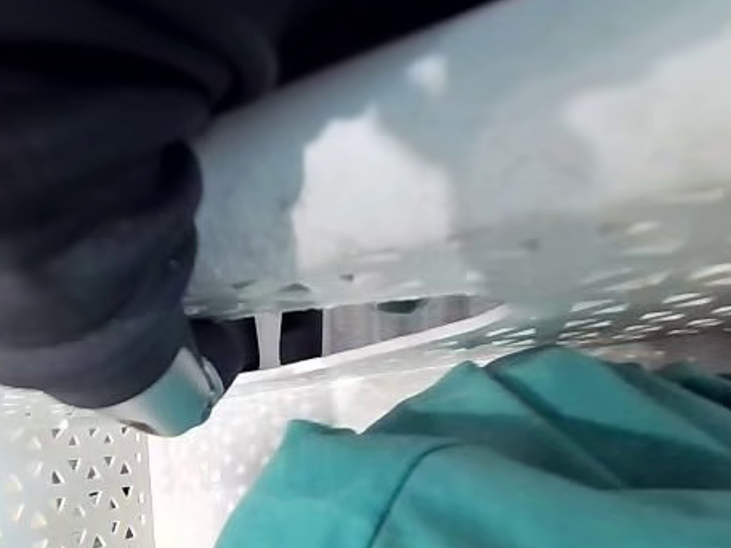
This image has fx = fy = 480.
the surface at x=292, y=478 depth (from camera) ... 14.6 centimetres
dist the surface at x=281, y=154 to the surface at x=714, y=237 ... 6.4 centimetres
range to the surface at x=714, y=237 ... 7.9 centimetres
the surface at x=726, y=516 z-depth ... 10.9 centimetres
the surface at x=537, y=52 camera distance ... 5.4 centimetres
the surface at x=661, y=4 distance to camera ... 5.1 centimetres
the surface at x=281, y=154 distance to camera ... 6.4 centimetres
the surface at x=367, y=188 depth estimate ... 6.4 centimetres
